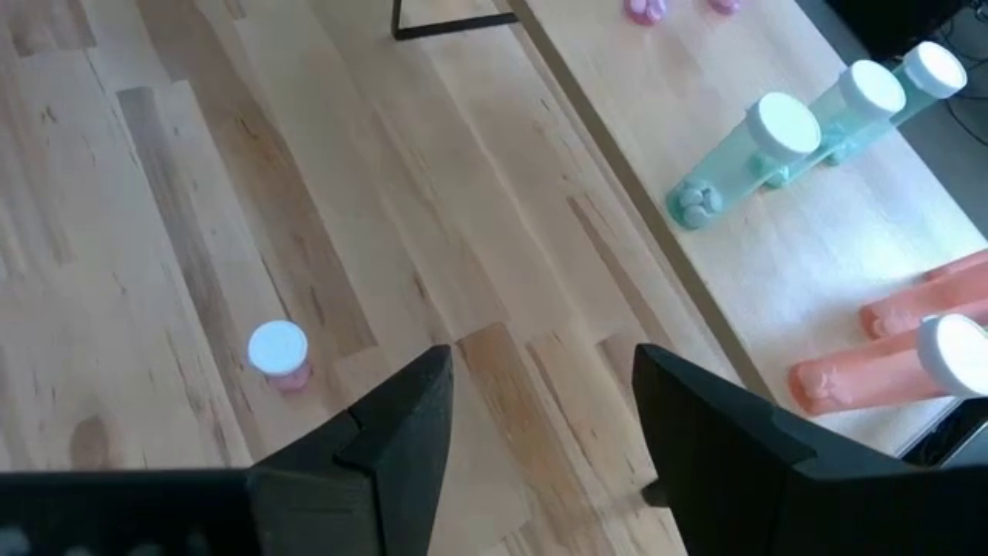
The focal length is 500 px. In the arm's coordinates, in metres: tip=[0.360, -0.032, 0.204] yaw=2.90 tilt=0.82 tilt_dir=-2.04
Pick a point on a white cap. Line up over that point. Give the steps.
White cap: pixel (280, 345)
Where the gripper would land: (437, 456)
Error right in the picture: about -0.087 m
Error up in the picture: about 0.042 m
Picture right, in the arm's axes = (cos(yaw), sin(yaw)) = (cos(2.90), sin(2.90)) = (-0.971, 0.239)
Picture up, in the arm's axes = (-sin(yaw), cos(yaw)) = (-0.239, -0.971)
Move = error right * picture right + error up * picture up = -0.087 * (-0.971, 0.239) + 0.042 * (-0.239, -0.971) = (0.074, -0.062) m
New position = tip + move = (0.360, -0.032) + (0.074, -0.062) = (0.434, -0.094) m
Length of the move = sqrt(0.074^2 + (-0.062)^2) = 0.097 m
Lined up to begin with (within 0.02 m)? 0.097 >= 0.02, so no
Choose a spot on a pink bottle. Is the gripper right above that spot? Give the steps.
Pink bottle: pixel (923, 363)
Where the gripper would land: (437, 456)
Error right in the picture: about 0.128 m
Error up in the picture: about 0.011 m
Picture right, in the arm's axes = (cos(yaw), sin(yaw)) = (cos(2.90), sin(2.90)) = (-0.971, 0.239)
Picture up, in the arm's axes = (-sin(yaw), cos(yaw)) = (-0.239, -0.971)
Move = error right * picture right + error up * picture up = 0.128 * (-0.971, 0.239) + 0.011 * (-0.239, -0.971) = (-0.127, 0.020) m
New position = tip + move = (0.360, -0.032) + (-0.127, 0.020) = (0.233, -0.012) m
Length of the move = sqrt((-0.127)^2 + 0.020^2) = 0.129 m
Lined up (within 0.02 m)? 0.129 >= 0.02, so no
